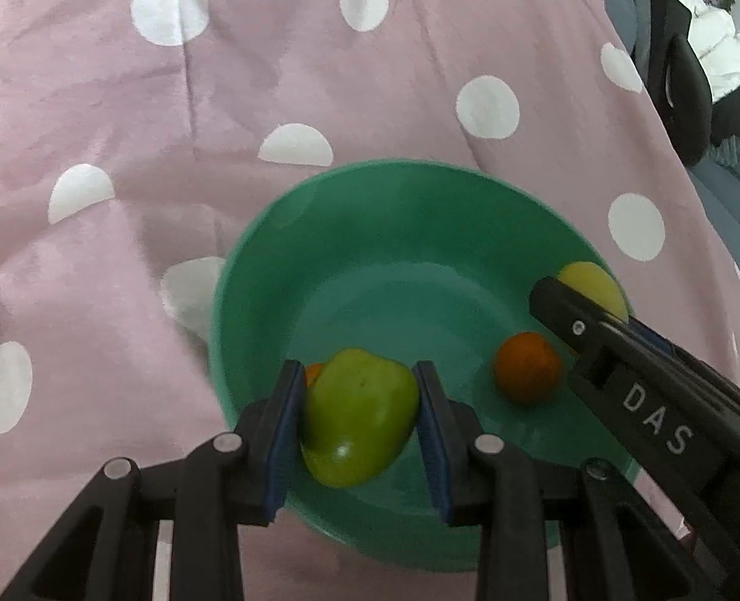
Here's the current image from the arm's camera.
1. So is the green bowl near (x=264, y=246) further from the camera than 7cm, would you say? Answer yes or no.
Yes
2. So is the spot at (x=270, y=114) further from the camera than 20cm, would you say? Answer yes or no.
Yes
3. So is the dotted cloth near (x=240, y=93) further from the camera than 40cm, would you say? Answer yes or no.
No
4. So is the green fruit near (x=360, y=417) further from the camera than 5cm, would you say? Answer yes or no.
Yes
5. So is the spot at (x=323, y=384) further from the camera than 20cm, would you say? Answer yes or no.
No
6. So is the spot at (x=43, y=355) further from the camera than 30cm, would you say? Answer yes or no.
No
